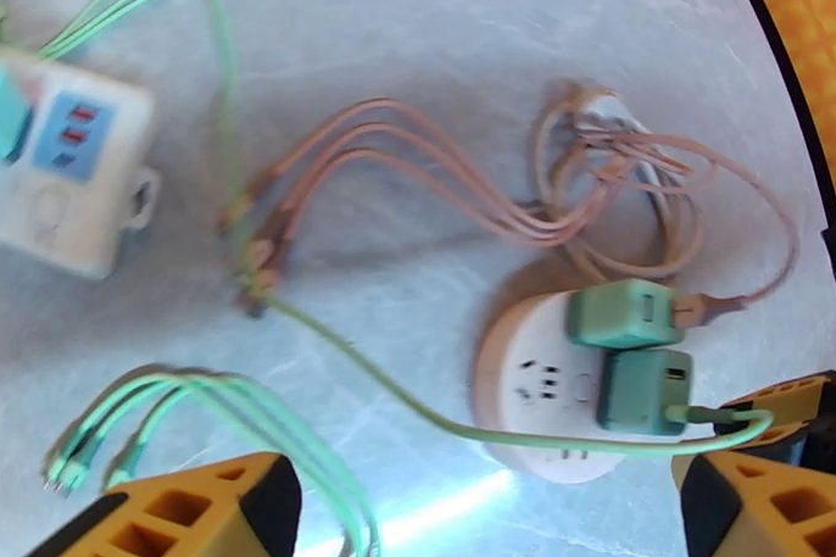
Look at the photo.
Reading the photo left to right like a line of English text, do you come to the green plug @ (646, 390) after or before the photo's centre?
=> After.
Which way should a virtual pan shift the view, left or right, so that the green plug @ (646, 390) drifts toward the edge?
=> Left.
